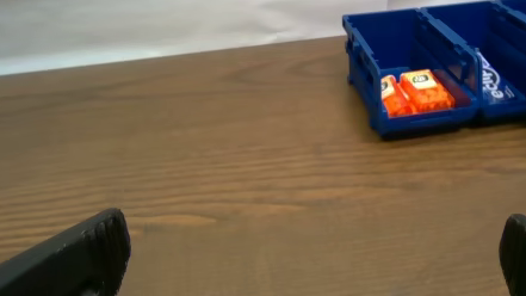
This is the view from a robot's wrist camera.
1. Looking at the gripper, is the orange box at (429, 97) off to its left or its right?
Easy: right.
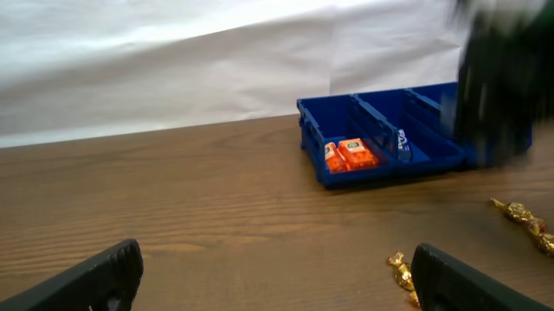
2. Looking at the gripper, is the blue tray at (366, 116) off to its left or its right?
Easy: right.
